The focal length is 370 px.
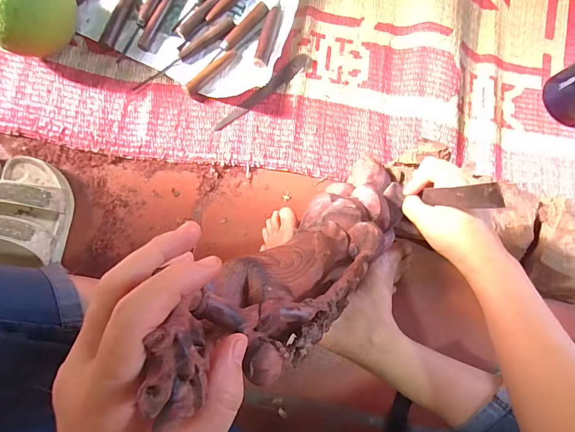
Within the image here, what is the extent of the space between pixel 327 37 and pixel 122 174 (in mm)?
402

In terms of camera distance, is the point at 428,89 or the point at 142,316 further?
the point at 428,89

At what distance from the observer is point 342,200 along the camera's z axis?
0.456 metres

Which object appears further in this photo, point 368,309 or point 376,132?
point 376,132

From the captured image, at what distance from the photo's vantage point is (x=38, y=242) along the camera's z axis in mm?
480

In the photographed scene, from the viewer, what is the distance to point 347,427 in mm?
545

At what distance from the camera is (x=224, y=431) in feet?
0.558

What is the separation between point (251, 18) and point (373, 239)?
0.409m

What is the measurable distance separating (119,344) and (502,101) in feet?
2.279

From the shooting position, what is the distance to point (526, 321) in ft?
1.021

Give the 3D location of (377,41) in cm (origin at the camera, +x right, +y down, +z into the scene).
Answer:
(15.2, -29.5, 61.7)

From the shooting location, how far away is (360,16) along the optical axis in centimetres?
62.3

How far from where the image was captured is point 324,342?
0.463 metres

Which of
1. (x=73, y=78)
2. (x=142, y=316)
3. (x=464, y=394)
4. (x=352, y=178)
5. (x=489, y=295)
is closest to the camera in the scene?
(x=142, y=316)

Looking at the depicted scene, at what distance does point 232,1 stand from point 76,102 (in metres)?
0.294

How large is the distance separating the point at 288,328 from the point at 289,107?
379 mm

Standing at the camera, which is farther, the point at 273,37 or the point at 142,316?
the point at 273,37

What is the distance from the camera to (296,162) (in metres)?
0.582

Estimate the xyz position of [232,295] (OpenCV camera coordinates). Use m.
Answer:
(-0.040, 0.057, 0.262)

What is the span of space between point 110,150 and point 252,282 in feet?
1.304

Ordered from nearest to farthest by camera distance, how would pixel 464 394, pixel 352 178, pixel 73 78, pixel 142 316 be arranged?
pixel 142 316 < pixel 464 394 < pixel 352 178 < pixel 73 78

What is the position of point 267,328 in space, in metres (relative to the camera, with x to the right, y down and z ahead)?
(-0.014, 0.076, 0.247)

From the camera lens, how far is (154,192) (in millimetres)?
563
